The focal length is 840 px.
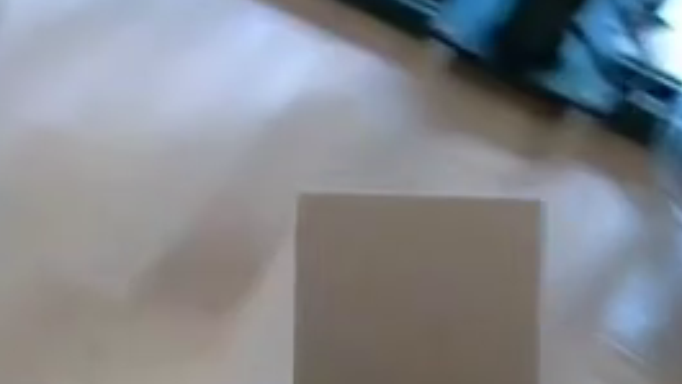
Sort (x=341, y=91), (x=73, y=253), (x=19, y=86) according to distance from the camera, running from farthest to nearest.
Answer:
1. (x=341, y=91)
2. (x=19, y=86)
3. (x=73, y=253)

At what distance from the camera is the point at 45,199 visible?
43.4cm

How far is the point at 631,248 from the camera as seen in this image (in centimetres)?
52.3

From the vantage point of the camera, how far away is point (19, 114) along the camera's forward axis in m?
0.470

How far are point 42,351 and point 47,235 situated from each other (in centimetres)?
6.9

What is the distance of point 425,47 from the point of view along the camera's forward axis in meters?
0.618

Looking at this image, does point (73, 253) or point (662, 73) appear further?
point (662, 73)

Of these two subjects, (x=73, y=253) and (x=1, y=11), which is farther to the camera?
(x=1, y=11)

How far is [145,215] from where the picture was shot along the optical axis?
1.454 ft

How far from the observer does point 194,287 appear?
41.9 centimetres

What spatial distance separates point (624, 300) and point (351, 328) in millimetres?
423

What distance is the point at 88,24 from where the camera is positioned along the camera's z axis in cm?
53.9

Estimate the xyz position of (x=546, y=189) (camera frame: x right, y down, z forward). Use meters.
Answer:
(0.133, -0.001, 0.542)

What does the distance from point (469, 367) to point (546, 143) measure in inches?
19.37

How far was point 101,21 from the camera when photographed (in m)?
0.545

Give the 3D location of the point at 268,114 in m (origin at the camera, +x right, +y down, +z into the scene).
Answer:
(-0.044, -0.046, 0.525)

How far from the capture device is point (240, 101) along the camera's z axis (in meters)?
0.526

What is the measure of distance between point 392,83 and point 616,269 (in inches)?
7.58

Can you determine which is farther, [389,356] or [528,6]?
[528,6]

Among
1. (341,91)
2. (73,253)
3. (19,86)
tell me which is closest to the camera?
(73,253)

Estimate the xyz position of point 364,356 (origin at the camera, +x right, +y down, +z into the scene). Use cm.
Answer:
(0.3, 2.1, 10.4)

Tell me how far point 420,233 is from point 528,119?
1.651 feet

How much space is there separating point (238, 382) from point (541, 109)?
326 mm
